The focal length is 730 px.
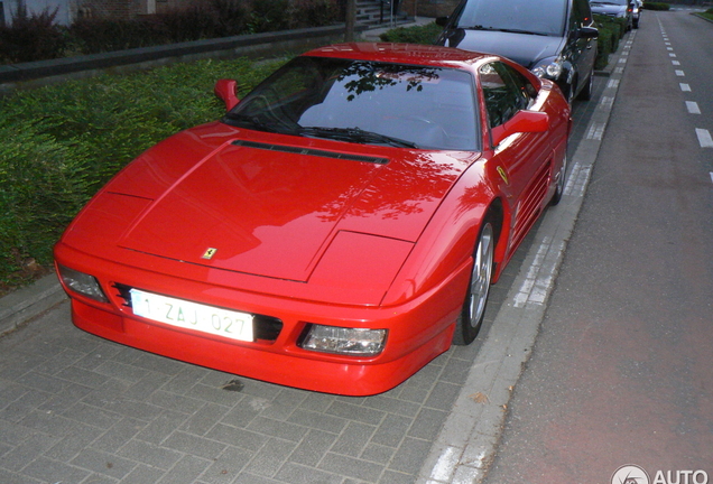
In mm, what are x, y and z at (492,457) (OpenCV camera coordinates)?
(577, 915, 3098)

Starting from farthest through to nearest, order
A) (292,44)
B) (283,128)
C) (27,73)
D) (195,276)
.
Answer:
(292,44)
(27,73)
(283,128)
(195,276)

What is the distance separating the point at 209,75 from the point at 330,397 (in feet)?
17.4

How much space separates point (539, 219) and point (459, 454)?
140 inches

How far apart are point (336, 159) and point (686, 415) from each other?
2.13 meters

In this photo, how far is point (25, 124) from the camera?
4.86 meters

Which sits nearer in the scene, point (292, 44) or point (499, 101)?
point (499, 101)

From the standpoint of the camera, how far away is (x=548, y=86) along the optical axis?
6273 millimetres

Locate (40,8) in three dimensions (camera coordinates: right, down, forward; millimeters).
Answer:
(-5982, -4431, 13852)

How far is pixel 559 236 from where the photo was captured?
5867 mm

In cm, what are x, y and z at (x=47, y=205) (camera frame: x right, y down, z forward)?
(-195, -23, 461)

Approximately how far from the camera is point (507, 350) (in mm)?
4027

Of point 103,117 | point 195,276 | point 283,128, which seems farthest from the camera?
point 103,117

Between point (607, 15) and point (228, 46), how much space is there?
15.8 metres

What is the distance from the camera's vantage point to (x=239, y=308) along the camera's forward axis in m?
2.95

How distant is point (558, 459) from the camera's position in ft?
10.1

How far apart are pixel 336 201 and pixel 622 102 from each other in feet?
34.5

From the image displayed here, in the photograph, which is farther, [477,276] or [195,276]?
[477,276]

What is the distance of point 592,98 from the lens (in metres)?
12.9

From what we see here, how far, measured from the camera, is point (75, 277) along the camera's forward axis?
330 centimetres

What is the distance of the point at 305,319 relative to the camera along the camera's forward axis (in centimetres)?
288

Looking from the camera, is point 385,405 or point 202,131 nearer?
point 385,405

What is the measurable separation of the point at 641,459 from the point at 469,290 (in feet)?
3.57
